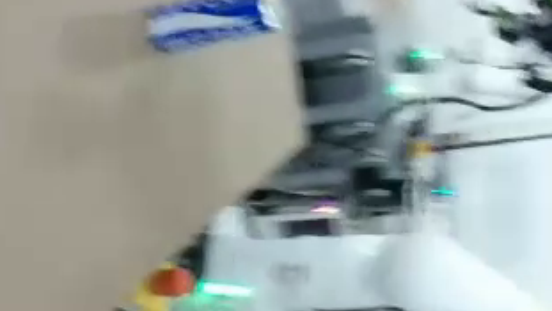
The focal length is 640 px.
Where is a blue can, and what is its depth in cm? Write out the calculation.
Location: (217, 15)
Opposite edges: (147, 31), (281, 3)
Span in the image = sqrt((281 - 147)^2 + (31 - 3)^2) = 137 px
Real span: about 14.1 cm
Distance from the camera = focal length * real span / span in the image = 640 * 14.1 / 137 = 65.9 cm
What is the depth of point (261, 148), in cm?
90.6
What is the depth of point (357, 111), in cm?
253.0
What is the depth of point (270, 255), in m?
0.962
